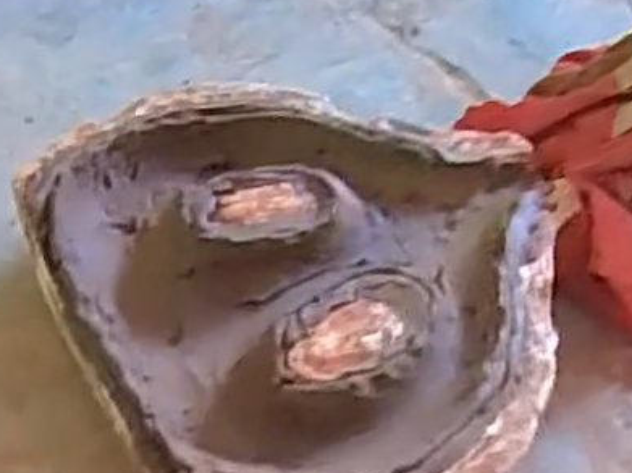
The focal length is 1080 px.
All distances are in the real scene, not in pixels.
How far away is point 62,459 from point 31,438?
0.066 ft

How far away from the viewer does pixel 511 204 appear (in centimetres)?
58.1

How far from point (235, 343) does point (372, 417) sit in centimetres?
8.8

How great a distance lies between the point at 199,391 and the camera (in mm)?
515

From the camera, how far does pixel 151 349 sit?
20.62 inches

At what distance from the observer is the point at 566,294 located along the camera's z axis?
0.59 metres

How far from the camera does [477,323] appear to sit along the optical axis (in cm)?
53.1

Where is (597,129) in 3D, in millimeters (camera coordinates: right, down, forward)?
(153, -59, 614)

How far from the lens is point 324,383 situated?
494mm

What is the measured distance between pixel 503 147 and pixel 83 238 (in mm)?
236

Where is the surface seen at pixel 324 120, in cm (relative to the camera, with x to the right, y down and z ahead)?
(0.4, -6.5, 60.3)

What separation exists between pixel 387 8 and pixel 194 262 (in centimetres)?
28.1

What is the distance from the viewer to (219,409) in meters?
0.49

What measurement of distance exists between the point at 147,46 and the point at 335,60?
125 mm

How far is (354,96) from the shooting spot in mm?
696

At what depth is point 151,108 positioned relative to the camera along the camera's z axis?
593mm

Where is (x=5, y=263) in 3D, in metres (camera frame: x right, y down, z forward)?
(-0.172, 0.015, 0.583)

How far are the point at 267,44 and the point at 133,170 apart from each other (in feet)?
0.61
